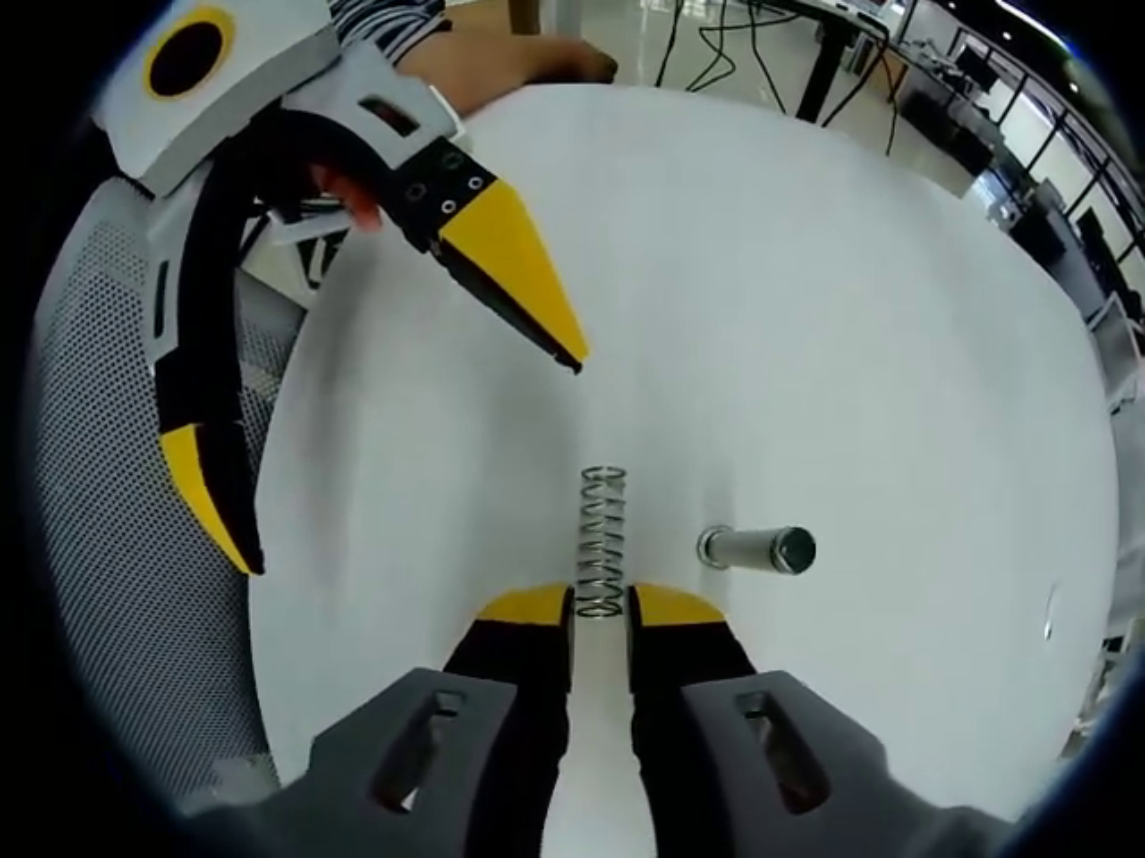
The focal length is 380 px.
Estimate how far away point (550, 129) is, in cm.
21.7
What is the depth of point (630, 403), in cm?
14.7
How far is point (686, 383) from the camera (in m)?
0.15
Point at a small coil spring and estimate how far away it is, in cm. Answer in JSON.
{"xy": [602, 519], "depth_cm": 12.9}
